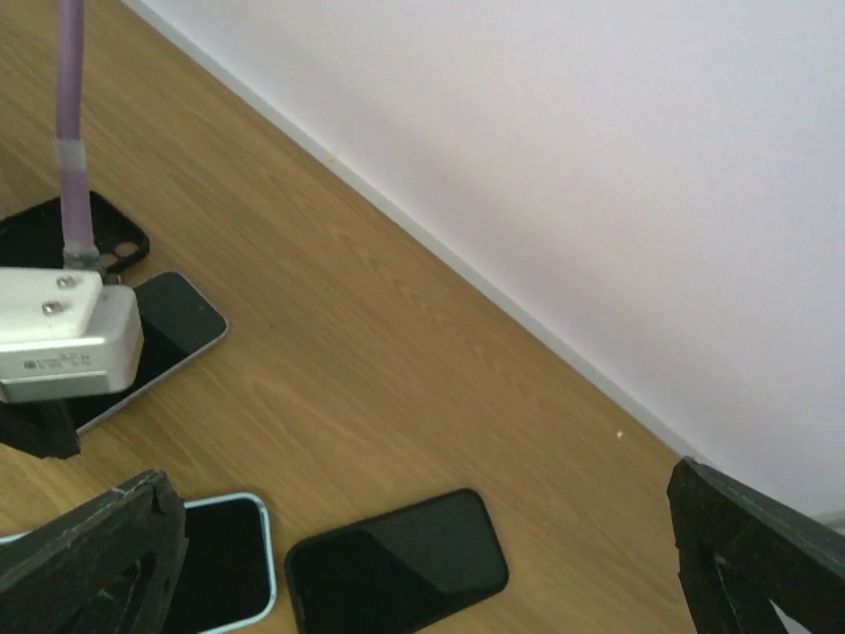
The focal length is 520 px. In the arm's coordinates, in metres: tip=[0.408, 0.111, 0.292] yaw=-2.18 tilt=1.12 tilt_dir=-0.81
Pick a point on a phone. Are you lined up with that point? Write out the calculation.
Phone: pixel (391, 573)
Where the gripper would land if lowered straight down: (251, 623)
Gap right in the picture ≈ 0.085 m
Gap up in the picture ≈ 0.031 m
Picture right, in the arm's axes = (cos(yaw), sin(yaw)) = (cos(-2.18), sin(-2.18)) = (-0.572, -0.820)
Picture up, in the arm's axes = (-sin(yaw), cos(yaw)) = (0.820, -0.572)
Move = gap right * picture right + gap up * picture up = 0.085 * (-0.572, -0.820) + 0.031 * (0.820, -0.572) = (-0.023, -0.087) m
Target = tip + move = (0.408, 0.111) + (-0.023, -0.087) = (0.385, 0.024) m
Distance to move = sqrt((-0.023)^2 + (-0.087)^2) = 0.090 m
Lined up (within 0.02 m)? 0.090 >= 0.02, so no
